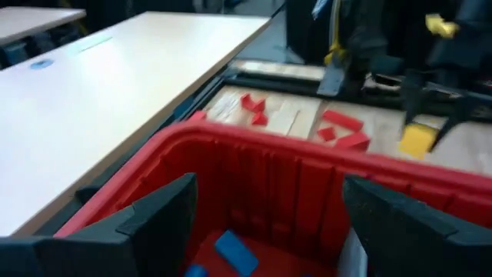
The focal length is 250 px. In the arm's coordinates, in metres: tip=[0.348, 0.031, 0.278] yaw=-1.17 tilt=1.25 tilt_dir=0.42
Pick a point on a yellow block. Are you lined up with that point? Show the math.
Yellow block: pixel (419, 134)
Where the gripper would land if it went straight down: below the picture
Error right in the picture ≈ 0.201 m
Error up in the picture ≈ 0.177 m
Picture right, in the arm's axes = (cos(yaw), sin(yaw)) = (cos(-1.17), sin(-1.17)) = (0.390, -0.921)
Picture up, in the arm's axes = (-sin(yaw), cos(yaw)) = (0.921, 0.390)
Move = error right * picture right + error up * picture up = 0.201 * (0.390, -0.921) + 0.177 * (0.921, 0.390) = (0.241, -0.116) m
Goal = tip + move = (0.348, 0.031) + (0.241, -0.116) = (0.589, -0.085) m
Length of the move = sqrt(0.241^2 + (-0.116)^2) = 0.267 m
Lined up (within 0.02 m)? 0.267 >= 0.02, so no
